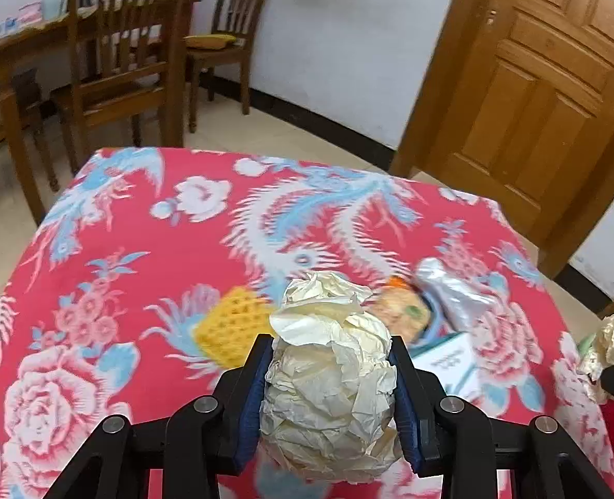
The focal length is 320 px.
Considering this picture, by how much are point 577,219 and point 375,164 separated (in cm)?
102.9

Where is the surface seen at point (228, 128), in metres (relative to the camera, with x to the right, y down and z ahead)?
(-0.428, -0.649, 1.612)

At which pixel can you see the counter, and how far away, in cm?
[96, 269], 22.5 cm

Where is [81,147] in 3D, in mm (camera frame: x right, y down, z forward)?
(-734, -333, 810)

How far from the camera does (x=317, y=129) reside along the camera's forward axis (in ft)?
5.485

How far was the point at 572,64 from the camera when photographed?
84.7 cm

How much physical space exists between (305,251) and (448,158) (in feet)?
4.840

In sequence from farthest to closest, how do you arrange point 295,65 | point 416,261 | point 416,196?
point 295,65
point 416,196
point 416,261

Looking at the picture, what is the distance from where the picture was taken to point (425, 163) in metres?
1.582

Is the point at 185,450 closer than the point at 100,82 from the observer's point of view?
Yes

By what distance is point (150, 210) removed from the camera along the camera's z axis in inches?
11.14

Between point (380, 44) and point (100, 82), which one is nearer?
point (100, 82)

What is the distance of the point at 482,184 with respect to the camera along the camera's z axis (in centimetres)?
143.3

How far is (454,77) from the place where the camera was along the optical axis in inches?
47.12

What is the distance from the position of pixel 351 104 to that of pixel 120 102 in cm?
107.9

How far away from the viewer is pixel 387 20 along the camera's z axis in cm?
112.8

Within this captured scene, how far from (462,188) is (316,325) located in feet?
5.464

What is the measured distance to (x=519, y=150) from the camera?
122.4 cm
